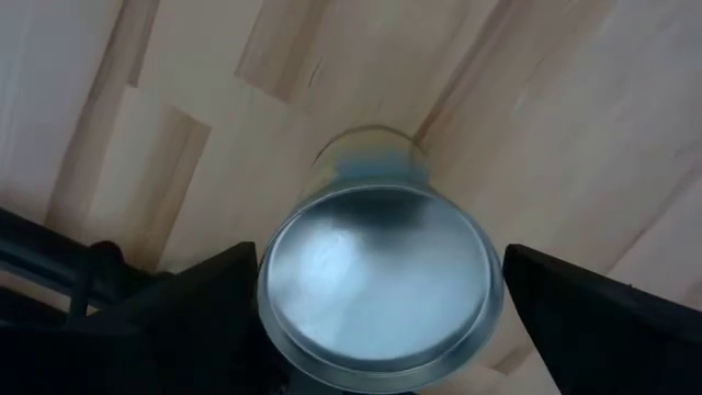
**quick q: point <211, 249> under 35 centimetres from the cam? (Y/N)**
Y.

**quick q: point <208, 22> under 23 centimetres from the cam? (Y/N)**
Y.

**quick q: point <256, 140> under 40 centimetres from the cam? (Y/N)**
Y.

